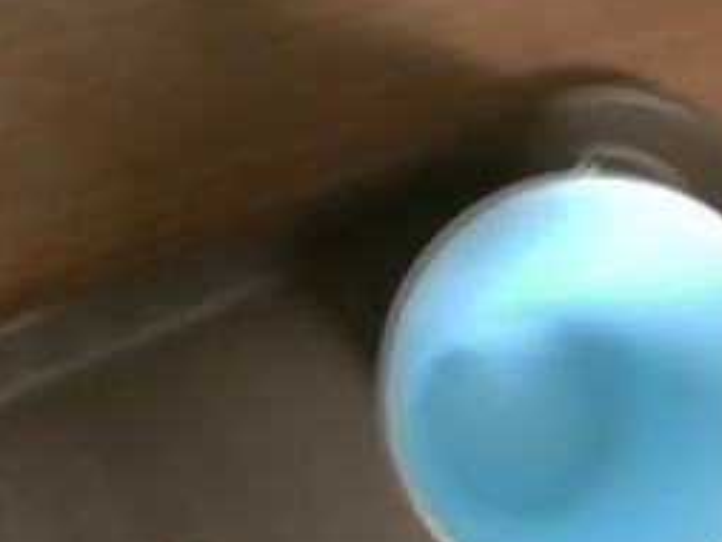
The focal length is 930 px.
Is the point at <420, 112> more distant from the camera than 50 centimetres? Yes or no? no
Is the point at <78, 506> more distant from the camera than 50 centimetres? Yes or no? no
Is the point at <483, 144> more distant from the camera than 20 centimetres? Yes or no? yes
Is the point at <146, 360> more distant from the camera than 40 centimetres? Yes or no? no
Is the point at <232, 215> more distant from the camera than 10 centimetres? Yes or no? yes
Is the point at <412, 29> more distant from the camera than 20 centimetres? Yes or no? yes
